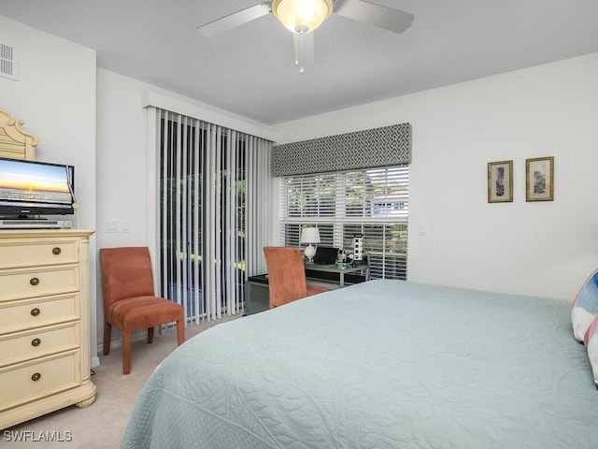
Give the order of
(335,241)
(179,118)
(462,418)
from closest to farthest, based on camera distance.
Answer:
(462,418) < (179,118) < (335,241)

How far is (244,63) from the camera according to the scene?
9.48 feet

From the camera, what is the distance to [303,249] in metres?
4.44

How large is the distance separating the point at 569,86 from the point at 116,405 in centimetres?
417

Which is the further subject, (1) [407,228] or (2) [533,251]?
(1) [407,228]

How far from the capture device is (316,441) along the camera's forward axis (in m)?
0.81

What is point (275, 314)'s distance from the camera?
5.03 feet

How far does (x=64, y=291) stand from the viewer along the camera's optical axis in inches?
81.2

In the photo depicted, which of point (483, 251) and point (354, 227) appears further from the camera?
point (354, 227)

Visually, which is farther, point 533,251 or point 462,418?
point 533,251

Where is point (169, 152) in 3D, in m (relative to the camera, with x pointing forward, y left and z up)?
(3.54, 1.37, 0.76)

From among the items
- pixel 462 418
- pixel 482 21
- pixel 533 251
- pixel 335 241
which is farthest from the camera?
pixel 335 241

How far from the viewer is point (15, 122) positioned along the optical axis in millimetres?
2283

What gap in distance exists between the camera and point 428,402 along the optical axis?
807mm

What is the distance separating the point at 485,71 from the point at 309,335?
299cm

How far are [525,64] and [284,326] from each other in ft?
10.1

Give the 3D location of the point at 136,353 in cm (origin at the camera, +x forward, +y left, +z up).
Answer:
(299, 145, -115)

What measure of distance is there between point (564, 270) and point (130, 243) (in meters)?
3.89

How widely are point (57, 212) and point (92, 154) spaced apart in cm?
68

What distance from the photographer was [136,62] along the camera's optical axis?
289 centimetres

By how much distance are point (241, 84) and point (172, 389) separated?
295cm

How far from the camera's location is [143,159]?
3.36 meters

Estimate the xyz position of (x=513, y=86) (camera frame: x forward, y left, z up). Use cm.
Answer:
(300, -193, 124)
